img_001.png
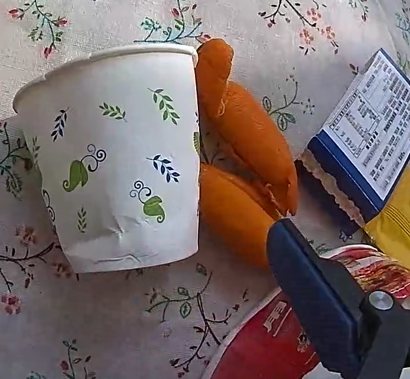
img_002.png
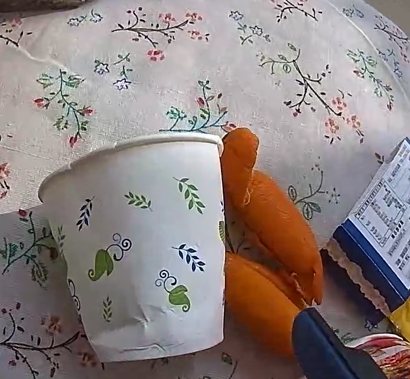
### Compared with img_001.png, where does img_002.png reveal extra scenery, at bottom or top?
top

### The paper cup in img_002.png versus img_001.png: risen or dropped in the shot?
dropped

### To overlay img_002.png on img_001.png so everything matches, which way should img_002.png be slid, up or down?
up

